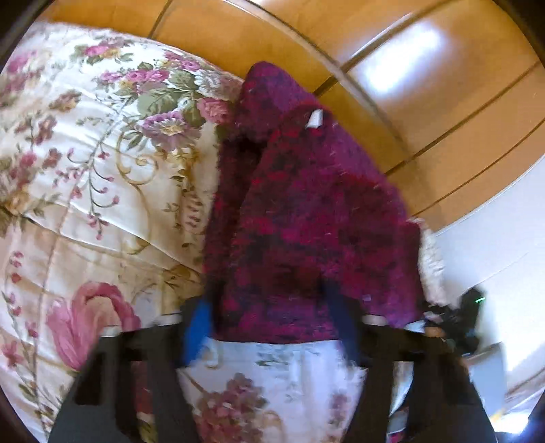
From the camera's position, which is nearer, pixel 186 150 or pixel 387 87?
pixel 186 150

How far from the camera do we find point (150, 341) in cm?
6.1

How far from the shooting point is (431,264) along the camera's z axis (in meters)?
0.74

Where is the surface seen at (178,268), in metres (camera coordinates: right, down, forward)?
(-0.062, 0.026, 0.130)

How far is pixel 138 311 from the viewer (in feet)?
0.32

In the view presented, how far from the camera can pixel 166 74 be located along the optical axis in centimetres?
19.9

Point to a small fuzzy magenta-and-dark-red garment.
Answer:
(307, 211)

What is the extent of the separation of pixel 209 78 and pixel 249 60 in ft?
0.57

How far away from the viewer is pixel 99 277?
9.0 cm

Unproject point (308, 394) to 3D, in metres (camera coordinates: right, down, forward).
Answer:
(0.032, 0.144, 0.141)

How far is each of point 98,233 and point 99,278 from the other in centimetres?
2.9

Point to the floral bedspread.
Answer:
(85, 170)

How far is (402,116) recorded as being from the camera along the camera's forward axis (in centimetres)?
44.5

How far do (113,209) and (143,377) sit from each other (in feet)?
0.35

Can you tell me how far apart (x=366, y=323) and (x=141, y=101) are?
264mm

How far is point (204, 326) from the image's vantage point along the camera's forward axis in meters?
0.09

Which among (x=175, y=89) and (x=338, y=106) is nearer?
(x=175, y=89)

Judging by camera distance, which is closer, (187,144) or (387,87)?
(187,144)

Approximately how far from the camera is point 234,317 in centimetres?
10.7
